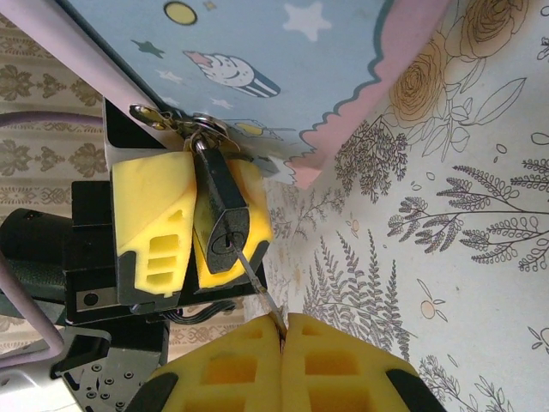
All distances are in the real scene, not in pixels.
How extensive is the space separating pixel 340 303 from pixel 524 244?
0.142 meters

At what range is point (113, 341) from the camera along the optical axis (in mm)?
232

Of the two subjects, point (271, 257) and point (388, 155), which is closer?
point (388, 155)

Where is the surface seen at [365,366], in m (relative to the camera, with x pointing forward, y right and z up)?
(0.065, 0.017, -0.031)

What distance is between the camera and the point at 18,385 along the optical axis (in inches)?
9.13

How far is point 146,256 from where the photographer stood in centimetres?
11.8

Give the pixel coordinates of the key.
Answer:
(255, 283)

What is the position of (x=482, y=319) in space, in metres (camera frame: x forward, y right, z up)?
(0.118, 0.073, -0.041)

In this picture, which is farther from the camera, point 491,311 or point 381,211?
point 381,211

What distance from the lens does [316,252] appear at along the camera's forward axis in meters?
0.272

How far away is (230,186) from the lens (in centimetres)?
10.0

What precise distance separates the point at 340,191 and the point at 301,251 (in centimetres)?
9.7

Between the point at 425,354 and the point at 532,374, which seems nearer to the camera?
the point at 532,374

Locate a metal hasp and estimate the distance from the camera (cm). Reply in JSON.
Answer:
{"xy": [184, 123], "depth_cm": 10.9}

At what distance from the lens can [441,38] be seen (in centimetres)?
13.7

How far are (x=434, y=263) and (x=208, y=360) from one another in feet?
0.358

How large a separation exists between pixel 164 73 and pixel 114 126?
126 mm

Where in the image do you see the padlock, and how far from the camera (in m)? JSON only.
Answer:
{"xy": [220, 206], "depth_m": 0.095}

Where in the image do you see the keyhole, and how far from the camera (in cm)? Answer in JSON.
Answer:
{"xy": [226, 242], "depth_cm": 10.5}

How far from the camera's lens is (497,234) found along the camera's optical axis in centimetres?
11.2

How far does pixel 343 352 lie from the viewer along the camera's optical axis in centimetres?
7.1
